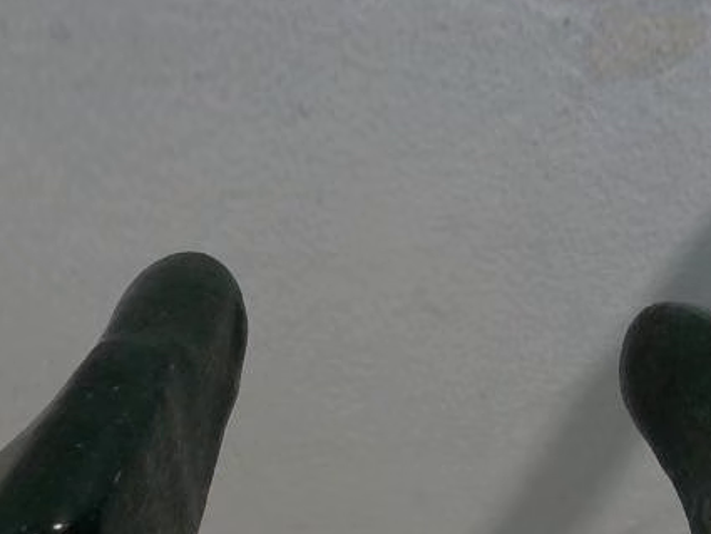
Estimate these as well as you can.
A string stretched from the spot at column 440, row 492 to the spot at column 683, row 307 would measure 0.239 metres.
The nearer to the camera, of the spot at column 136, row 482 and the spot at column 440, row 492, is the spot at column 136, row 482.
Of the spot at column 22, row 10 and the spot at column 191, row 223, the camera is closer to the spot at column 22, row 10.
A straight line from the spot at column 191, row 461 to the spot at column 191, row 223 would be 0.138 metres long.
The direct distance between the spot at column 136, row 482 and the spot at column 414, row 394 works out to 0.210 metres.
